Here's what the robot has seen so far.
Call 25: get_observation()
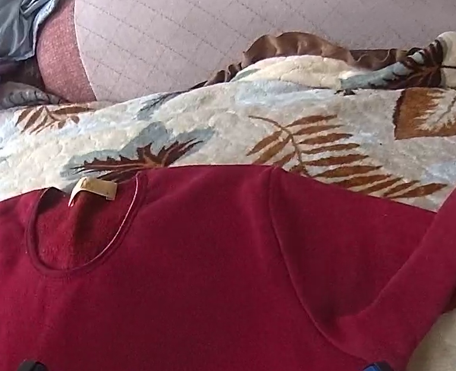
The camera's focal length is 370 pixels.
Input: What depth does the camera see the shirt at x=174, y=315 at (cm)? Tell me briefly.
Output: Estimated at 20.3 centimetres.
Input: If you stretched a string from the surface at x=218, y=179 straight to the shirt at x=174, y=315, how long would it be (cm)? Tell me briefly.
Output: Around 11.5 centimetres.
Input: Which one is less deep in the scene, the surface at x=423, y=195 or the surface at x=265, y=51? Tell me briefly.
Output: the surface at x=423, y=195
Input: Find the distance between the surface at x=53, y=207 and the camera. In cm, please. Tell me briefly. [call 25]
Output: Depth: 30.3 centimetres.
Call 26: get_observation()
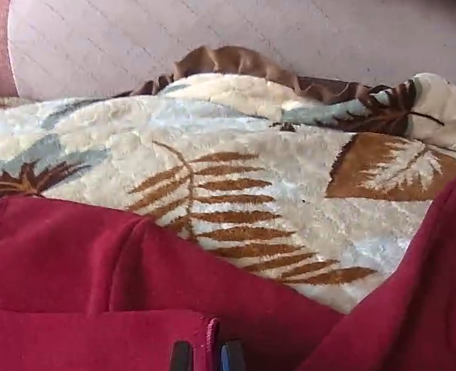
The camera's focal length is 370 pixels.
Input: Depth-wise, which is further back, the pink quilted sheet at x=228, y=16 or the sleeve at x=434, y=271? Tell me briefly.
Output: The pink quilted sheet sits farther back.
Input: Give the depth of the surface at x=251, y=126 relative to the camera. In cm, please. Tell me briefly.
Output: It's roughly 33.3 centimetres from the lens.
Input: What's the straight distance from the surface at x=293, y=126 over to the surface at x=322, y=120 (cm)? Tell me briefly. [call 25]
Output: That's roughly 3.1 centimetres.
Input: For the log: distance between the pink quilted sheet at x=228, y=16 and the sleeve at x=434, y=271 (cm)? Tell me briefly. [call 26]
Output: Around 31.6 centimetres.
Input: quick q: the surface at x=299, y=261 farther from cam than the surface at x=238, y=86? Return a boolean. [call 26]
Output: False
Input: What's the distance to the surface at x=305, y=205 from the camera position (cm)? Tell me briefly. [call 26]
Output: Estimated at 25.6 centimetres.
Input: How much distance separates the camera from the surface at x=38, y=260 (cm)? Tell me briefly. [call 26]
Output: About 18.8 centimetres from the camera.
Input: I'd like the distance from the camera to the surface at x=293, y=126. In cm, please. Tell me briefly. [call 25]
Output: The surface at x=293, y=126 sits about 34.7 centimetres away.
